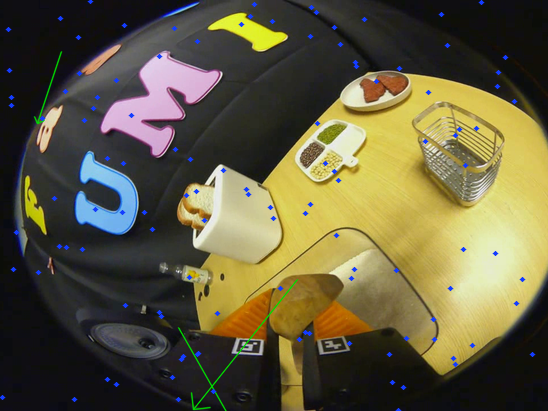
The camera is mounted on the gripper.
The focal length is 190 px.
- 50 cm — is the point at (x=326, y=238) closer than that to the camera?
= Yes
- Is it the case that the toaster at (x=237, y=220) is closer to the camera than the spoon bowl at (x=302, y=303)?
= No
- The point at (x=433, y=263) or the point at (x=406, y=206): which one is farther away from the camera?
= point at (x=406, y=206)
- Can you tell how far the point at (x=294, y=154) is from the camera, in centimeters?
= 50
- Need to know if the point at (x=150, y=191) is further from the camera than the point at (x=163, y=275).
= No
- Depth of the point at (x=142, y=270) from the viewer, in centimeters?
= 61
